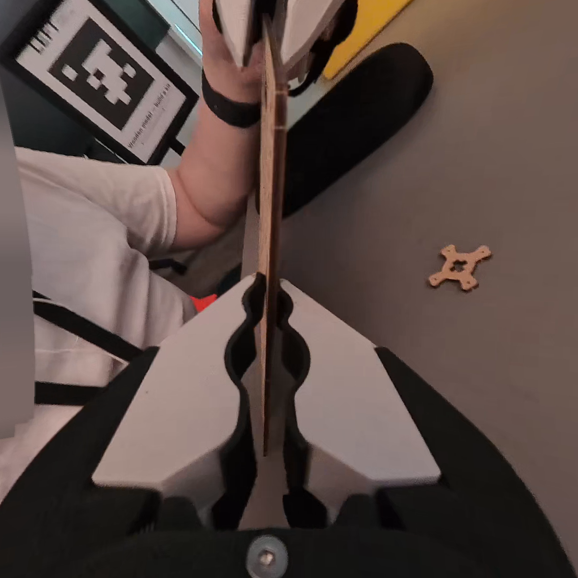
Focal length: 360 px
The surface at (360, 35) — depth? No need to be exact. Tell me briefly. 41 cm from the camera.
How far away does the surface at (235, 246) sit from the point where this was shot? No need to be exact. Tell me briefly. Around 223 cm.
the depth at the surface at (494, 473)? No need to be exact. Tell me briefly. I'd estimate 6 cm.
Find the distance between the surface at (263, 179) and the surface at (227, 513). No need to be exact. Tell me briefly. Close to 18 cm.
